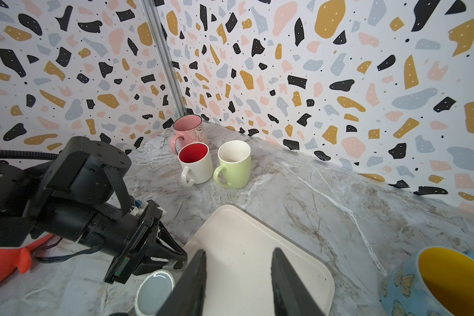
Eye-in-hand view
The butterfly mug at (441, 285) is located 35.6 centimetres from the end effector's fingertips.
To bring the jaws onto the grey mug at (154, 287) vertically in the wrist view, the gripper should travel 17.8 centimetres down.
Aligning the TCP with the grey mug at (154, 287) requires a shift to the left.
